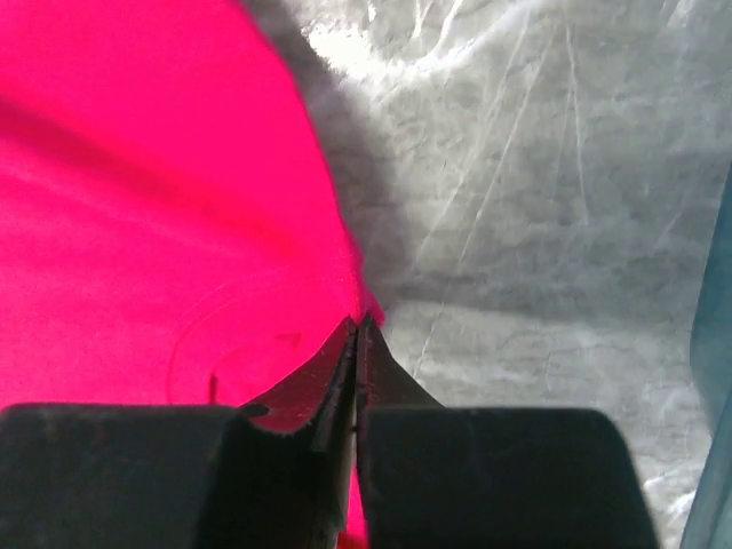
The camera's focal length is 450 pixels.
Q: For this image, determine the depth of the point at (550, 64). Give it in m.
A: 0.121 meters.
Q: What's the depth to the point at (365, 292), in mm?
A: 166 millimeters.
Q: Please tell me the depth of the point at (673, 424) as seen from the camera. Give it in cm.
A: 16.2 centimeters.
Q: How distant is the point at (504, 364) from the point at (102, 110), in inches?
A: 6.7 inches.
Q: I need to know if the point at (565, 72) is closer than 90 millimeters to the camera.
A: No.
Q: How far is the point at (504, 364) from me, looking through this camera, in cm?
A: 16.6 centimeters.
